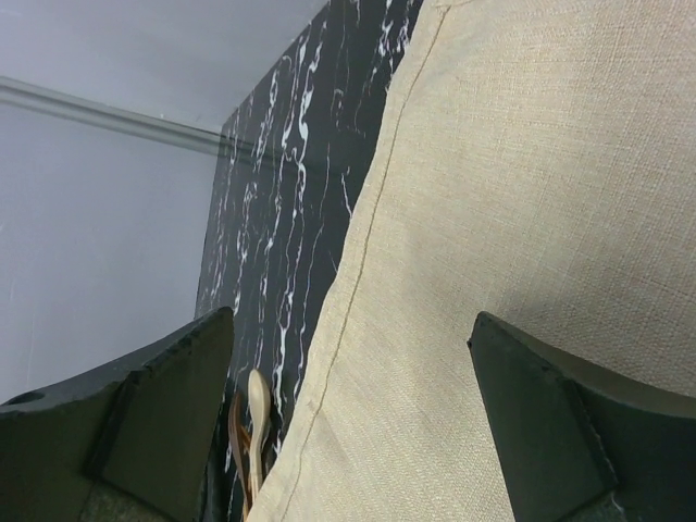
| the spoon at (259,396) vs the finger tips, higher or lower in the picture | lower |
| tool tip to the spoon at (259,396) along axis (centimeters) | 5 |
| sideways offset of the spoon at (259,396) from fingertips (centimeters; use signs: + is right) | -7 |
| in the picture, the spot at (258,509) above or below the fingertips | below |
